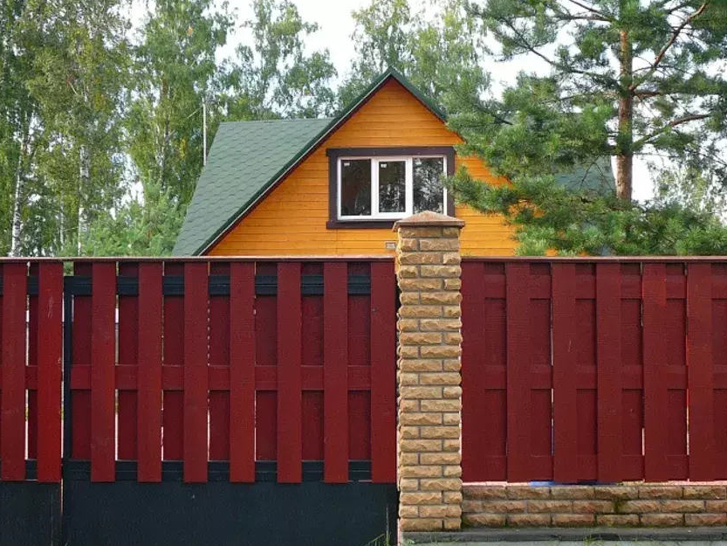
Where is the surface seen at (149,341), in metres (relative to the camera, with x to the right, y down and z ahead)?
(-1.35, 0.43, 5.25)

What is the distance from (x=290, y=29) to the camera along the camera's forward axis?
36.4m

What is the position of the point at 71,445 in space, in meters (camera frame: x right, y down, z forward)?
(-1.84, 1.09, 5.24)

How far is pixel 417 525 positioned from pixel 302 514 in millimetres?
722

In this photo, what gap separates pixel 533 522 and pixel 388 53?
3308cm

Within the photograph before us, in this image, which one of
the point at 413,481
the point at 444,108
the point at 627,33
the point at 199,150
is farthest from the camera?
the point at 199,150

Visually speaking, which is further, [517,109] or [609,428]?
[517,109]

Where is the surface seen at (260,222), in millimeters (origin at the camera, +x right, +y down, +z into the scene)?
(-1853, -910, 14993)

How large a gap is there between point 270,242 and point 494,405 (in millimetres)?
10178

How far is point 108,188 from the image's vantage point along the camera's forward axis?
26798 millimetres

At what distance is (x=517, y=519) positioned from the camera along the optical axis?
505 centimetres

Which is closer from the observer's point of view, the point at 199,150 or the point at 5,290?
the point at 5,290

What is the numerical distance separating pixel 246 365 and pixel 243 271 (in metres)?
0.60

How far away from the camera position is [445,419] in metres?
5.01

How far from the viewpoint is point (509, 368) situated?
518 centimetres

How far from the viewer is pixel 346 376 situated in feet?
17.1

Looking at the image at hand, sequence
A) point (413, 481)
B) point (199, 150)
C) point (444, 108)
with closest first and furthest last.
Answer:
point (413, 481) → point (444, 108) → point (199, 150)

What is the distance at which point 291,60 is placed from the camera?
36.9 m

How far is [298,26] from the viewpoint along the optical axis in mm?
36861

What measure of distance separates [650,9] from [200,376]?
9.10 metres

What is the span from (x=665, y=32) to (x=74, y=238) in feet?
73.2

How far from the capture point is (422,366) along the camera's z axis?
5045 mm

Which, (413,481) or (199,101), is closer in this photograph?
(413,481)
